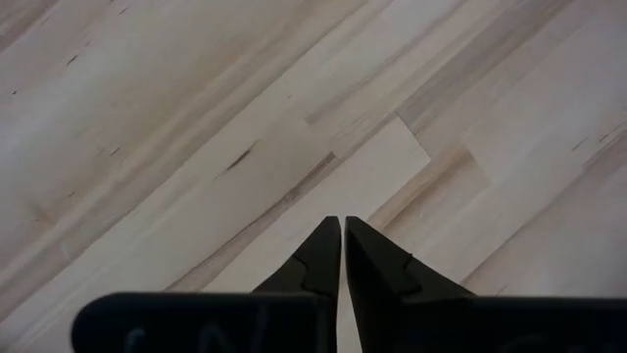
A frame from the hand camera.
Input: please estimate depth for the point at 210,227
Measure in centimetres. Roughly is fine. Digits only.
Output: 21
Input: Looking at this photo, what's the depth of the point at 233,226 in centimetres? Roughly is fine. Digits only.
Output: 21
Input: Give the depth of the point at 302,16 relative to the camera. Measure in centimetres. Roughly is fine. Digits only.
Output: 20
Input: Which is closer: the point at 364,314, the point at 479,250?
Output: point at 364,314
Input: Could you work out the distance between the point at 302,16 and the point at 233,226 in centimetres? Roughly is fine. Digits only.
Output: 14
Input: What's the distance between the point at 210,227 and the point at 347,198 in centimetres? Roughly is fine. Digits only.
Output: 9
